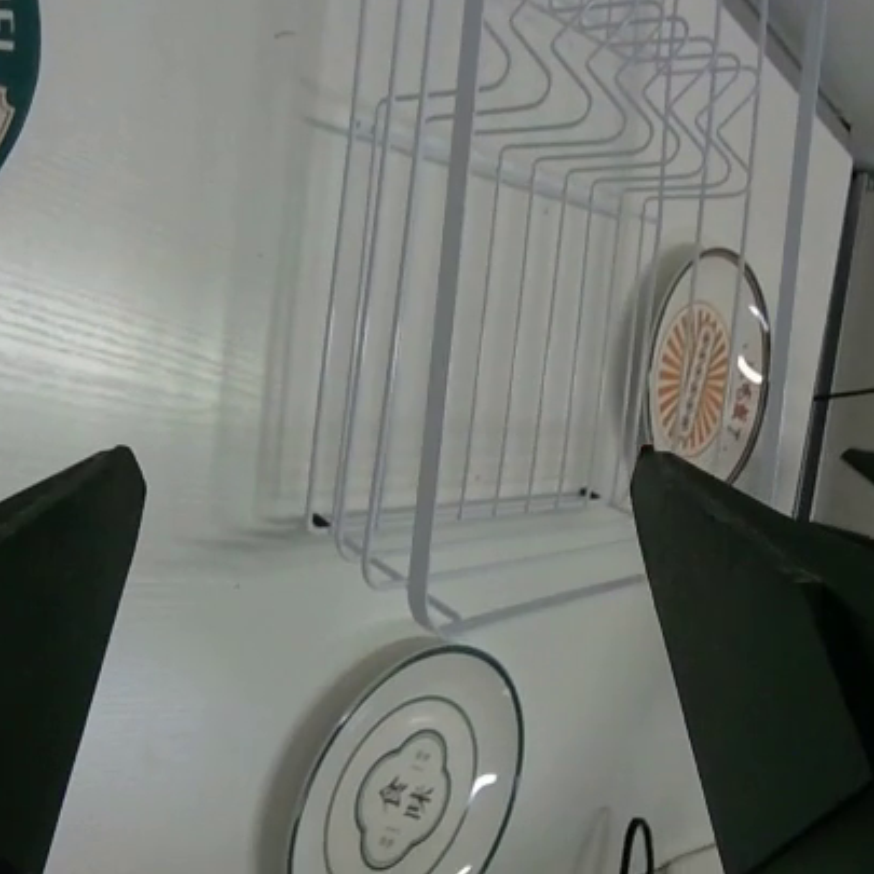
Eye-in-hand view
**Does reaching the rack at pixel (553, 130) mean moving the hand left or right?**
right

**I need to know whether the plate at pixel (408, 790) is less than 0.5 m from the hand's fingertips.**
yes

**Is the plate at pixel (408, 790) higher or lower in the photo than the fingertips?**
lower

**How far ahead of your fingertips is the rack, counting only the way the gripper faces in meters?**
around 0.368 m

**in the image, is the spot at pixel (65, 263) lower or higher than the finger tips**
higher

